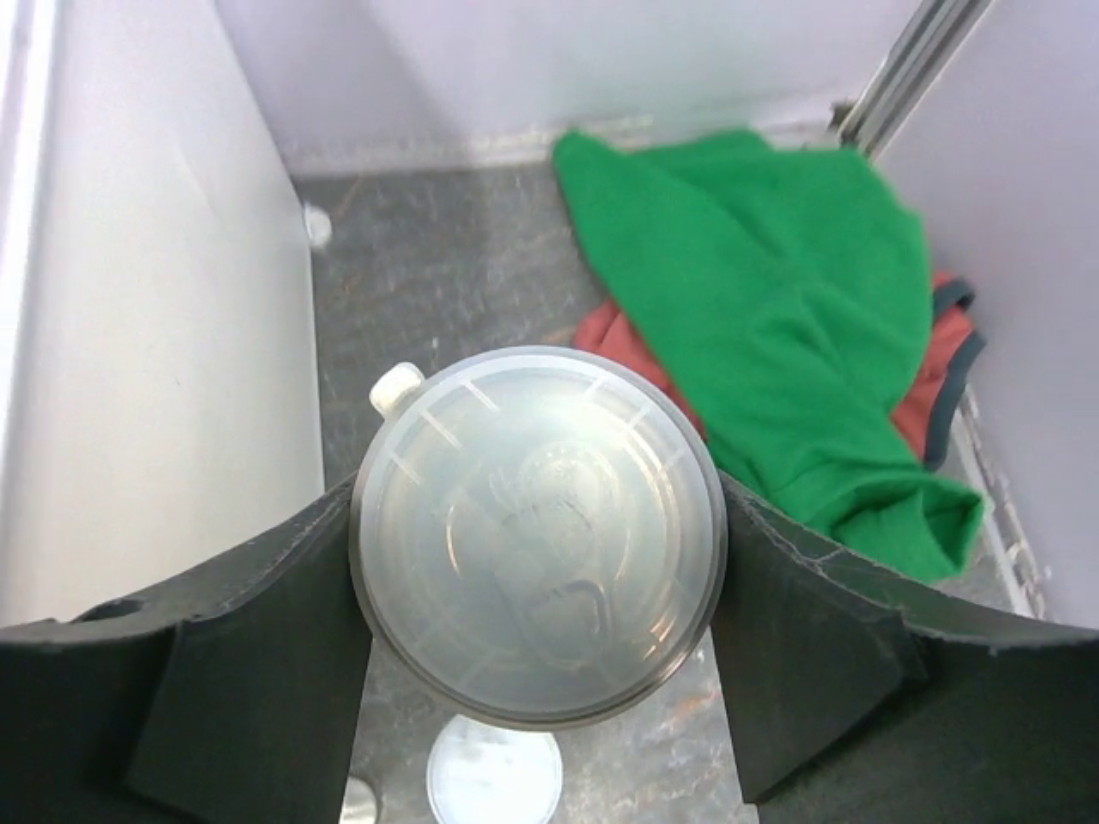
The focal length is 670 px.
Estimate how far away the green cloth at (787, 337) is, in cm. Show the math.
Physical span ≈ 19.7 cm
Edges: (688, 400), (926, 249)
Span in pixels = √((926 − 688)² + (400 − 249)²) = 282 px
Distance = focal length × physical span / span in pixels = 670 × 19.7 / 282 = 46.8 cm
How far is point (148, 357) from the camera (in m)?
0.213
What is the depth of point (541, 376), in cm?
12.0
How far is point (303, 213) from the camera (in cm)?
51.3
